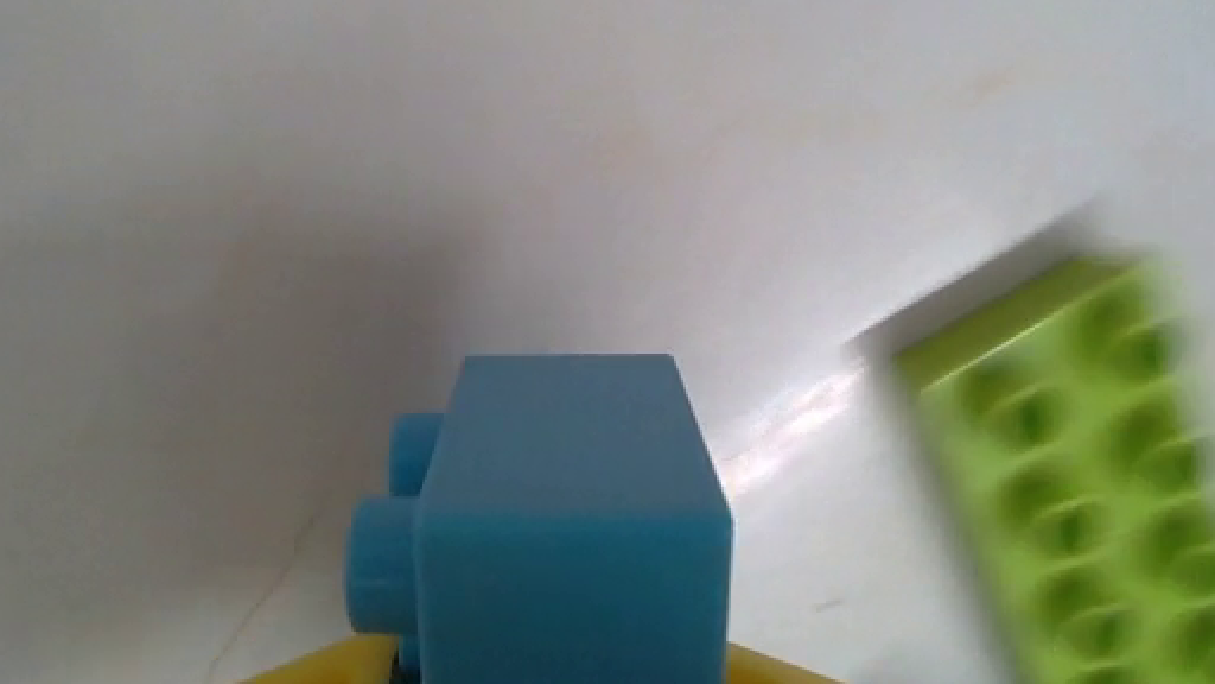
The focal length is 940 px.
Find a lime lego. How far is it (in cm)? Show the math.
Position in the image: (1104, 504)
Endpoints: (976, 566), (1208, 469)
Span in pixels = √((1208 − 976)² + (566 − 469)²) = 251 px
Physical span ≈ 3.1 cm
Distance from the camera = focal length × physical span ÷ span in pixels = 940 × 3.1 ÷ 251 = 11.6 cm
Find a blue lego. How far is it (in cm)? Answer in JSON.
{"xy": [570, 623], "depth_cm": 5.8}
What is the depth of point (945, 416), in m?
0.11
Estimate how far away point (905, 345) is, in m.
0.12
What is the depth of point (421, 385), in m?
0.11
